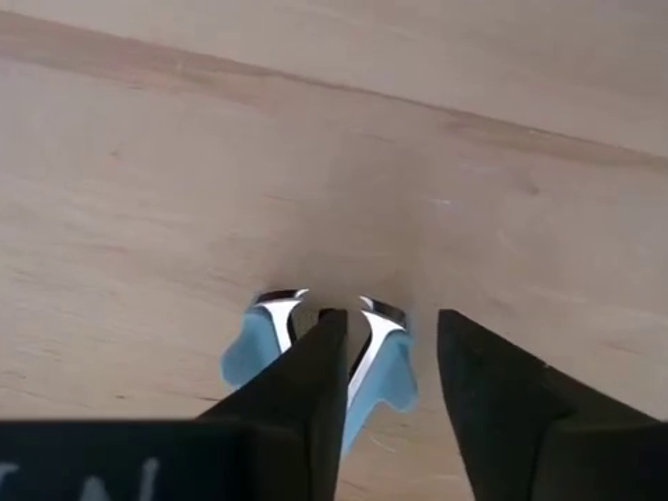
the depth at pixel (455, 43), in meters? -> About 0.134 m.
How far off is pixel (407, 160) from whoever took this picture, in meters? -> About 0.140 m.
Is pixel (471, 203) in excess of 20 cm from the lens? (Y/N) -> N.
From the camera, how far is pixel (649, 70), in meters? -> About 0.129 m.
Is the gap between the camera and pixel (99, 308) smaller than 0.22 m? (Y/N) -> Y.
